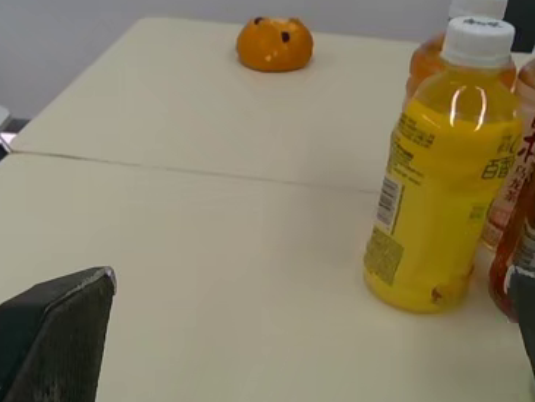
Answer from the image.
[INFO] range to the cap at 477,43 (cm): 25.9
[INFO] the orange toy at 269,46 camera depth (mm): 614
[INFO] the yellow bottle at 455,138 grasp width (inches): 2.2
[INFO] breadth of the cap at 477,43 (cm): 3.0
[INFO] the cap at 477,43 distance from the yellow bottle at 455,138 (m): 0.043
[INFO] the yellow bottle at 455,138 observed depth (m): 0.267
